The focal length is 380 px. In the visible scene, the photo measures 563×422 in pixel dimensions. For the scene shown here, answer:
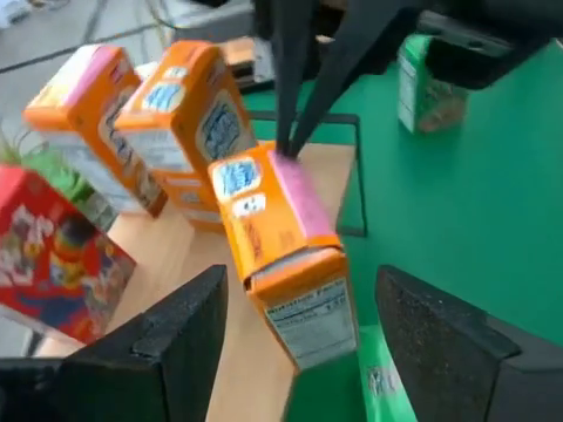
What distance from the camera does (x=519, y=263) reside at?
38.8 centimetres

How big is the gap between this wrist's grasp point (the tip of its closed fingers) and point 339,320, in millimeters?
81

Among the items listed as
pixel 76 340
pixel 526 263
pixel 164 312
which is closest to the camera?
pixel 164 312

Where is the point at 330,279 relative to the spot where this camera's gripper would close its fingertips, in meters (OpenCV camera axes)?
(0.012, 0.006, 0.038)

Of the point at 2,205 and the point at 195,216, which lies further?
the point at 195,216

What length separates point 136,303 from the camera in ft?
0.931

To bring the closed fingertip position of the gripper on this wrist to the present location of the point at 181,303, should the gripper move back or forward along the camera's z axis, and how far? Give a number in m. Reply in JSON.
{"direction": "back", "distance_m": 0.031}

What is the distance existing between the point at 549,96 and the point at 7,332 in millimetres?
1816

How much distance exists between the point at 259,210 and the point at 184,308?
8.1 centimetres

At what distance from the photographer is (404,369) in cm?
9.0

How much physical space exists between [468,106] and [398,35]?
40.6 centimetres

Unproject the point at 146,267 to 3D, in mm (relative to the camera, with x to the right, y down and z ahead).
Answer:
(-109, 46, 300)

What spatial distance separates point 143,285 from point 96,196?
0.150 meters

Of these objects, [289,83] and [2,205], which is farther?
[2,205]

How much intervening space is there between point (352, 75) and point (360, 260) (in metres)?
0.287

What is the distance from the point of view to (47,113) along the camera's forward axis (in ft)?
0.779

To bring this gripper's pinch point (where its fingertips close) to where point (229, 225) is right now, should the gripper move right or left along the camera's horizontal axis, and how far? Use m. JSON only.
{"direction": "left", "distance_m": 0.028}

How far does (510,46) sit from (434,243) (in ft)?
0.899

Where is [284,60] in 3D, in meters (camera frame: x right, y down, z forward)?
(0.001, -0.064, 0.161)

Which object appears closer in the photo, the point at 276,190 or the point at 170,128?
the point at 276,190

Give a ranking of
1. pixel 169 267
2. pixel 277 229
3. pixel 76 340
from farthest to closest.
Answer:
pixel 169 267 → pixel 76 340 → pixel 277 229

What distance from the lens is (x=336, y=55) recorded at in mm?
161

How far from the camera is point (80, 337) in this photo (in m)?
0.252

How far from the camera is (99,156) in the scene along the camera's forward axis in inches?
10.29

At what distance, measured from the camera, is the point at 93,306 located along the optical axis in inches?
10.27

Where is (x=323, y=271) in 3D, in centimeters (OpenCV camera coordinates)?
(1.5, 2.2, 14.1)

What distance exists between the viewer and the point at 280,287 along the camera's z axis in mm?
140
